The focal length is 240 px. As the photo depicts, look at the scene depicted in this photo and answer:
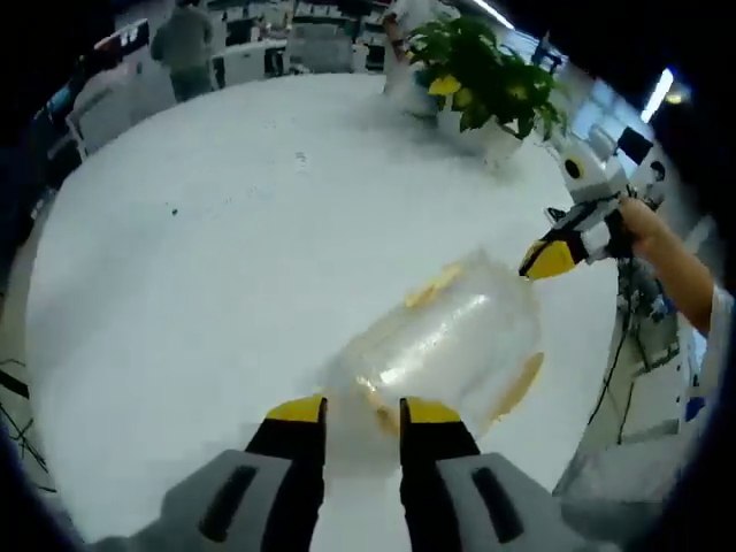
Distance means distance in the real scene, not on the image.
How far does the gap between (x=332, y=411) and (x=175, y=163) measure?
18.85 inches

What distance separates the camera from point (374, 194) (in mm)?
318

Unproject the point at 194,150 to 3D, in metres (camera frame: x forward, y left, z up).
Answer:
(0.326, 0.327, 0.259)

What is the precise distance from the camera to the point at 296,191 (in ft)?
0.98

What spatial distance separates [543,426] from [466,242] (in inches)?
10.32

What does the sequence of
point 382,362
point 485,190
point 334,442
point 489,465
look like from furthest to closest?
point 485,190
point 382,362
point 334,442
point 489,465

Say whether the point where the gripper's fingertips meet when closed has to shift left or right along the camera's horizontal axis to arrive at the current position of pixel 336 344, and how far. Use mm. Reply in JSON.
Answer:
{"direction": "left", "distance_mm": 24}

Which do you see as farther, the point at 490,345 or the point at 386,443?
the point at 490,345

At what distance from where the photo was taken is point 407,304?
24.6 cm

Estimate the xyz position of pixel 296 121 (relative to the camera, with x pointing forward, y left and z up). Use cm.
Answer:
(40.0, 14.1, 33.5)

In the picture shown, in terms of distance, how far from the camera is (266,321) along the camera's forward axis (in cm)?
21.5

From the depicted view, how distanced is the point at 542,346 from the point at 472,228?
19.4 centimetres

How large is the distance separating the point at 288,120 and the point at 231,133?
120 millimetres

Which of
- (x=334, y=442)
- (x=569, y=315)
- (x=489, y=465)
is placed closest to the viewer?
(x=489, y=465)

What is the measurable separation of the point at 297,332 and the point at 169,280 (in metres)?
0.17

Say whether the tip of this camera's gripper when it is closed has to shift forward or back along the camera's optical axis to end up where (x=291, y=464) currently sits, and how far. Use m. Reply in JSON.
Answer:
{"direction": "back", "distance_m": 0.068}

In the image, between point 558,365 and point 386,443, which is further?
point 558,365

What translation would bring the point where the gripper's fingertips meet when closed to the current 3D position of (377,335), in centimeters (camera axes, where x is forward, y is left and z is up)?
(10.0, -1.4, 0.3)

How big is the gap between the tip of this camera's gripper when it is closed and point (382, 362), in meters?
0.09

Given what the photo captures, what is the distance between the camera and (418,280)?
263mm

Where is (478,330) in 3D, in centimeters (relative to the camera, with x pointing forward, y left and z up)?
(24.1, -12.4, -5.0)

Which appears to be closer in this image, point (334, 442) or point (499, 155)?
point (334, 442)

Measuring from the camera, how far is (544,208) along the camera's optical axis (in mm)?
416

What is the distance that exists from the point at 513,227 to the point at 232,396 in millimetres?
453

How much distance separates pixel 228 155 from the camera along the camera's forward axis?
32.3 cm

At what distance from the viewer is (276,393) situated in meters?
0.18

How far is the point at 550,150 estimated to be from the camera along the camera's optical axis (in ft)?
2.50
